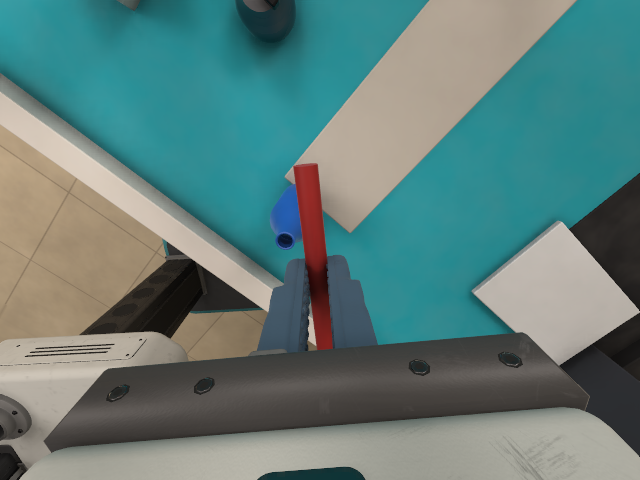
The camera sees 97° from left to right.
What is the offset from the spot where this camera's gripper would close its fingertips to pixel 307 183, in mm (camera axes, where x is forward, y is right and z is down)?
(-28, -5, -45)

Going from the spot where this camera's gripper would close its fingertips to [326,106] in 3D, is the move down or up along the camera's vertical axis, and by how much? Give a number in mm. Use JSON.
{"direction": "up", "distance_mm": 158}

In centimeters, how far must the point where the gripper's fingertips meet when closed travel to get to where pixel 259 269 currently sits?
20.9

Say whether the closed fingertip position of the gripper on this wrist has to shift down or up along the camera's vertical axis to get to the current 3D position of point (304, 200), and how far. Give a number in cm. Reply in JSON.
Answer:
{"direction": "up", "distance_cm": 3.8}

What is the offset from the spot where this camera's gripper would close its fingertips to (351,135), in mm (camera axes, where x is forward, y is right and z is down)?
(144, 35, -131)

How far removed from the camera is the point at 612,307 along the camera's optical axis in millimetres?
375

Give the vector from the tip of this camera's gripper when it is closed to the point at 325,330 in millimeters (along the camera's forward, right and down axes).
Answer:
(3, 4, 34)

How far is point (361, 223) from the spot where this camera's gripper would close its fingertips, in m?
0.193

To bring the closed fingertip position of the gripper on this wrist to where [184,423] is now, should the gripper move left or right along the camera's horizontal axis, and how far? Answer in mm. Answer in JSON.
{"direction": "left", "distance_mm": 27}

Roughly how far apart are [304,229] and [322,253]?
0.053ft

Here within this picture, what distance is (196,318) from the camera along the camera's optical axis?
1.542 m

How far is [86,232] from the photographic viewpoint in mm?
1366

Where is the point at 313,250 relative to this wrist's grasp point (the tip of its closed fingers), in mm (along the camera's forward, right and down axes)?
(-15, -2, -13)

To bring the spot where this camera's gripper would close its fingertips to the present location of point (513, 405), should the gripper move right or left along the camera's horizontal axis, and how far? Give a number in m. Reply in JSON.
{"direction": "right", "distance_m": 0.039}

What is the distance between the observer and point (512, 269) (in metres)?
0.355

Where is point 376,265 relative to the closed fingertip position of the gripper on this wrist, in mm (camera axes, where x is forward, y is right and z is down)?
(202, 73, 14)

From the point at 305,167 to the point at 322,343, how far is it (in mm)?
103

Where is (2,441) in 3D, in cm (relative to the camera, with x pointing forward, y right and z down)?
(43.7, -48.7, 30.9)

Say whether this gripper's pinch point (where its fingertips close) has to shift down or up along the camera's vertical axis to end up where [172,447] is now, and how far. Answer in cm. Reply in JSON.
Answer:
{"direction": "down", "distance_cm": 2.1}
